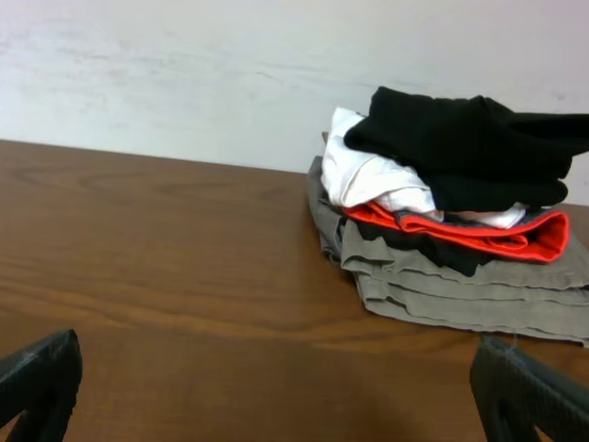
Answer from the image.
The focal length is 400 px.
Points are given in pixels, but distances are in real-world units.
the spot at [146, 398] to the spot at [347, 33] dist	19 inches
depth to the spot at [20, 201]	18 inches
the spot at [146, 398] distance to camera	10 inches
the spot at [146, 240] depth	16 inches
